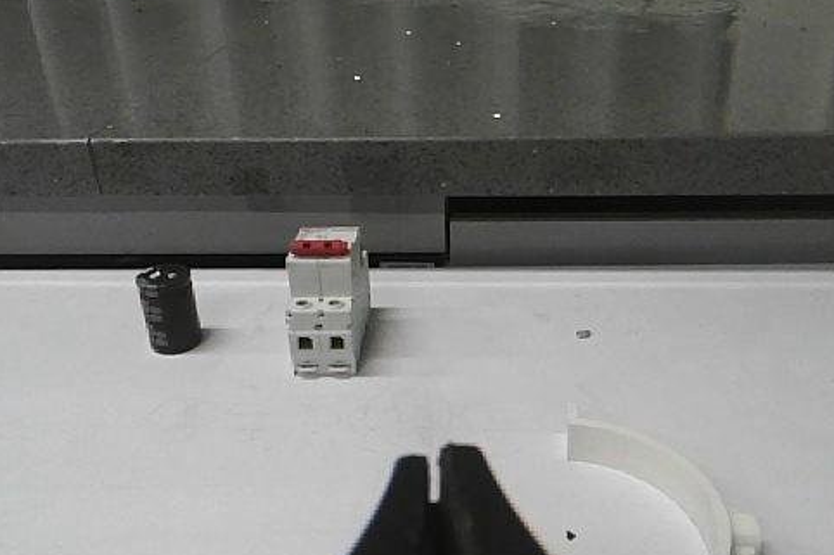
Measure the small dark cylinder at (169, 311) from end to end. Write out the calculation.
Real size ≈ 5.2 cm
Opposite edges: (160, 264), (178, 353)
Apparent size = sqrt((178 - 160)^2 + (353 - 264)^2) = 91 px
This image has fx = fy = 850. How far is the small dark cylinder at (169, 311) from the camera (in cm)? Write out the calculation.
Distance = focal length * real size / apparent size = 850 * 5.2 / 91 = 48.6 cm
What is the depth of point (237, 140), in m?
0.55
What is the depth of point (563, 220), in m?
0.57
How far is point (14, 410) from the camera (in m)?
0.46
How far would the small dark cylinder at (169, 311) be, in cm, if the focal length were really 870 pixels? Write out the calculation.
Distance = focal length * real size / apparent size = 870 * 5.2 / 91 = 49.7 cm
